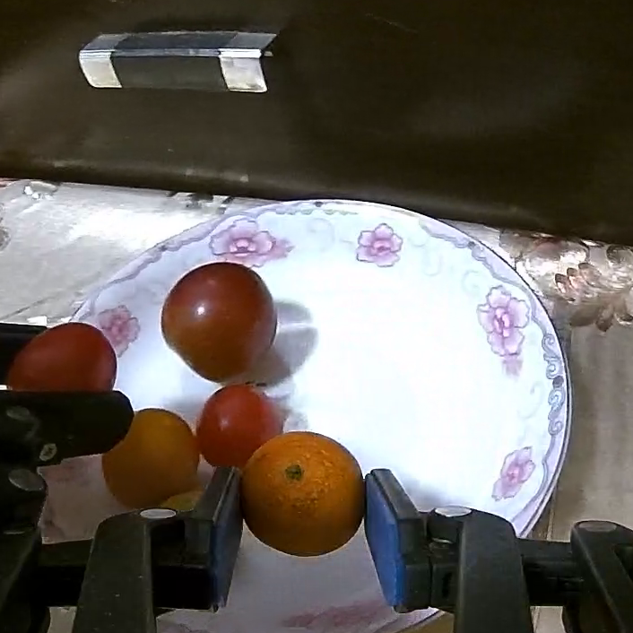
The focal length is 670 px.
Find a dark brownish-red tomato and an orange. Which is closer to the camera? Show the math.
Dark brownish-red tomato: pixel (217, 319), depth ~ 22.6 cm
Orange: pixel (302, 489), depth ~ 13.2 cm
Comparison: 13.2 < 22.6
Closer: orange
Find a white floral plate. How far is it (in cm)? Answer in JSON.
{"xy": [417, 352], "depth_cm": 24.2}
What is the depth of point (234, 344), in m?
0.228
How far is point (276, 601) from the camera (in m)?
0.183
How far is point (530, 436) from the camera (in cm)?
19.3
